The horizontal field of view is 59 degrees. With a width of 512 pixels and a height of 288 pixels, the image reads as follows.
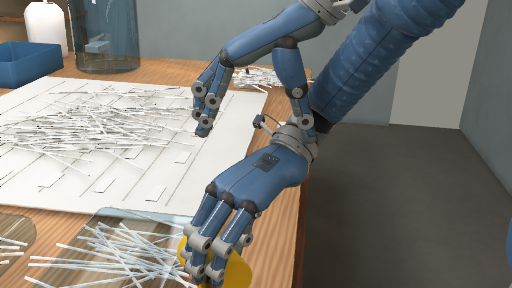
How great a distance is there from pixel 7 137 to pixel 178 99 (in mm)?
777

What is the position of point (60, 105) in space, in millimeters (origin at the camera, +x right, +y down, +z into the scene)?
(-863, -170, 1986)

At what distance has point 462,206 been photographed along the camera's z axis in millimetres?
2865

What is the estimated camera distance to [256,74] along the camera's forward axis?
8.416ft

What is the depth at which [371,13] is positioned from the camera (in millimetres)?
617

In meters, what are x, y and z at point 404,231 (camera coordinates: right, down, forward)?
(0.852, 0.502, 2.583)

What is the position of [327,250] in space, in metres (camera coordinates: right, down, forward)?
(0.380, 0.566, 2.393)

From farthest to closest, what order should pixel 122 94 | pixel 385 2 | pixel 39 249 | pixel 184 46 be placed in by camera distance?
pixel 184 46 → pixel 122 94 → pixel 39 249 → pixel 385 2

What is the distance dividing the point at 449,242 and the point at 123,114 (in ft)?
6.122

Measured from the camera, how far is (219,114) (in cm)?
201.5

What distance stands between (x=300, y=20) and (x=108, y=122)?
4.346ft

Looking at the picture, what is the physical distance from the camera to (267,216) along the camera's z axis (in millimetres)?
1302

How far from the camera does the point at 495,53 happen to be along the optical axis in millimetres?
3488

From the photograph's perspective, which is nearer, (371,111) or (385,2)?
(385,2)

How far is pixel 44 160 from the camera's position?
1.533 m

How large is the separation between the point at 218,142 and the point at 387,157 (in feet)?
6.992

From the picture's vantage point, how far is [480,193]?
3.031 metres

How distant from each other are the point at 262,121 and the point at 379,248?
1.754m

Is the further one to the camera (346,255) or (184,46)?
(184,46)

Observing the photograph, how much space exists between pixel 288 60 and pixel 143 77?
6.712 feet

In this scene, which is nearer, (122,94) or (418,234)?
(122,94)

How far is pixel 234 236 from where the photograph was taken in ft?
2.263

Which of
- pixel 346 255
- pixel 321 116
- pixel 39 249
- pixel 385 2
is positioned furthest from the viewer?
pixel 346 255
